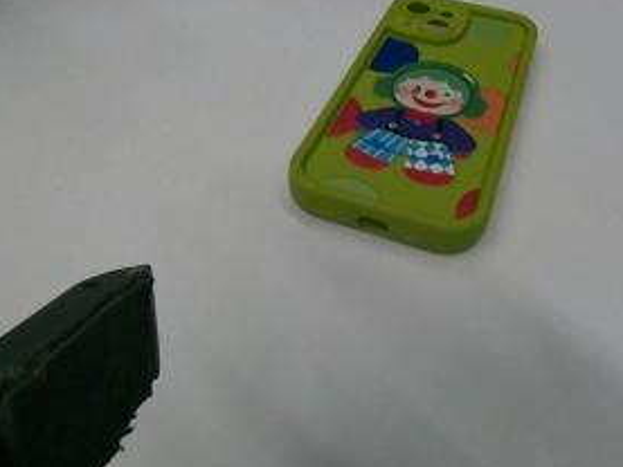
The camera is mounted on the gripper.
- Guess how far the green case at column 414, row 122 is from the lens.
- approximately 19.8 centimeters
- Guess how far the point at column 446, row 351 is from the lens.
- approximately 14.8 centimeters
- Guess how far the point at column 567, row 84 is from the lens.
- approximately 22.4 centimeters
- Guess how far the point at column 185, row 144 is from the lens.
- approximately 21.3 centimeters
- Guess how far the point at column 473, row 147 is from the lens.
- approximately 18.7 centimeters
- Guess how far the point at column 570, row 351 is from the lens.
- approximately 14.5 centimeters
